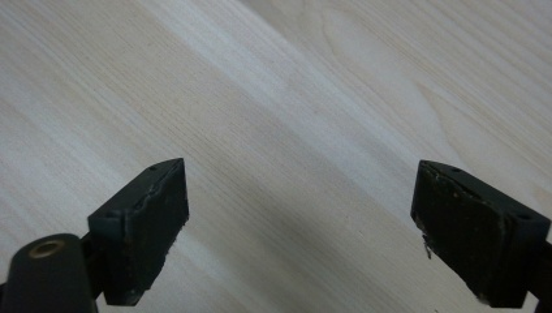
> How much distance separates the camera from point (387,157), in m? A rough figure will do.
around 0.15 m
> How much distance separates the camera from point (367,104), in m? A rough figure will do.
around 0.16 m
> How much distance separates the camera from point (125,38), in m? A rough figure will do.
around 0.15 m
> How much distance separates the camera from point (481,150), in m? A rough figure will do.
around 0.16 m
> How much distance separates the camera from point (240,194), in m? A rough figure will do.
around 0.14 m
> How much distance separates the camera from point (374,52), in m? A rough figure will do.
around 0.16 m
